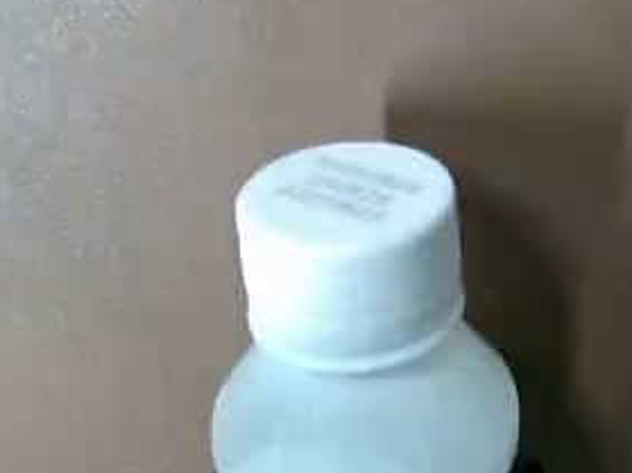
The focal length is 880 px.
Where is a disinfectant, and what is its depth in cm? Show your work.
Location: (368, 417)
Endpoints: (214, 435), (517, 435)
Size in the image = 517 − 214 = 303 px
True size ≈ 4.1 cm
Distance from the camera = focal length × true size / size in the image = 880 × 4.1 / 303 = 11.9 cm
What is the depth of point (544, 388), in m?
0.151
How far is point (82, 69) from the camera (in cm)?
13.7
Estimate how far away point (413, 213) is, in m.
0.108
